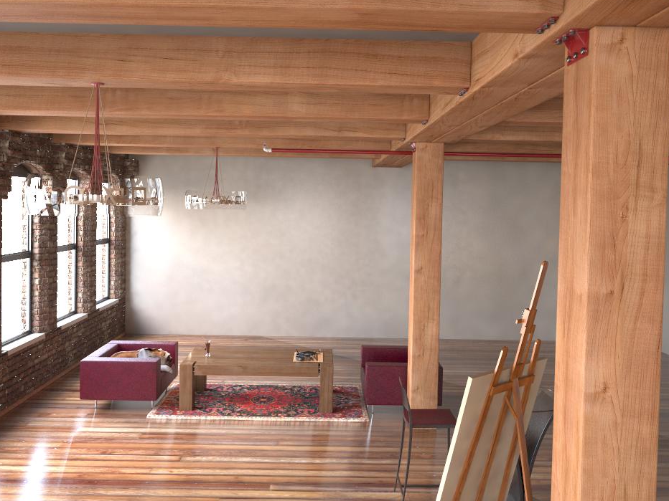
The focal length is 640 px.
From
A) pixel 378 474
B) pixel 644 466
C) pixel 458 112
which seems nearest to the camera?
pixel 644 466

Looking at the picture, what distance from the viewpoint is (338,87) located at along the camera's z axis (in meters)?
3.86

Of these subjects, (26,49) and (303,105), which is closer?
(26,49)

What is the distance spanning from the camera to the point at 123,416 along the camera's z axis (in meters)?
7.14

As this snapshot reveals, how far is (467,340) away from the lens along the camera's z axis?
37.7 ft

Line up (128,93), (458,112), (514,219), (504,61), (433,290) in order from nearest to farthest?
(504,61)
(458,112)
(128,93)
(433,290)
(514,219)

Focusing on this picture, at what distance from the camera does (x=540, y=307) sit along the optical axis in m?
11.6

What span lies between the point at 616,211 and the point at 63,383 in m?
7.75

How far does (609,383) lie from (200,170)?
973cm

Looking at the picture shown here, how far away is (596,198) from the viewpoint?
2.35m

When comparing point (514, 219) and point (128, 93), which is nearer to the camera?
point (128, 93)

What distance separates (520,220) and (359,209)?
9.54 feet

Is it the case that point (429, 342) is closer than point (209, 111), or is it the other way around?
point (209, 111)

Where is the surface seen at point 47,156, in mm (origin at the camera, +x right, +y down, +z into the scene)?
(-3616, -1186, 7948)

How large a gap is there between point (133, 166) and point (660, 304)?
997cm

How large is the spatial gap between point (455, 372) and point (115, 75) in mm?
6964

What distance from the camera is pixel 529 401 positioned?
366cm

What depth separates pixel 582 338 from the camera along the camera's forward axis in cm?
241

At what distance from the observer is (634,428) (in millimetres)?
2414

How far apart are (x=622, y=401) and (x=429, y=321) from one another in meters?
4.43

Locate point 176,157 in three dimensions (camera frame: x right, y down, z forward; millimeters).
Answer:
(-2814, -1667, 11277)

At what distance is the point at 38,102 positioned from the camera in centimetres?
515

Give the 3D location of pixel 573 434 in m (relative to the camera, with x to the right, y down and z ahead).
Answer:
(0.92, 0.71, 2.49)
